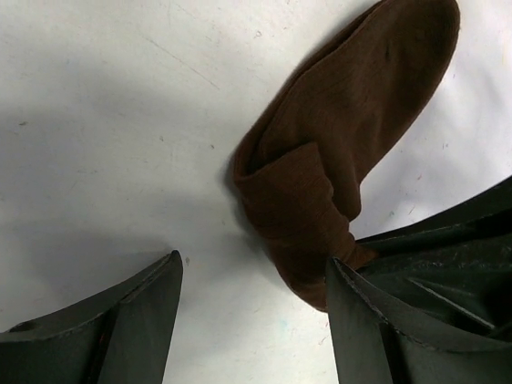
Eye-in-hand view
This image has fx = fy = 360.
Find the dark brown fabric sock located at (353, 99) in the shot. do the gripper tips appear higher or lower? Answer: lower
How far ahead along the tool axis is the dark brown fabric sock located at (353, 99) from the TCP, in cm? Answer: 8.1 cm
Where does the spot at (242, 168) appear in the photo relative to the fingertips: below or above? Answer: above
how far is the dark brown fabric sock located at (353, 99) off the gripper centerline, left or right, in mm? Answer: right 48 mm
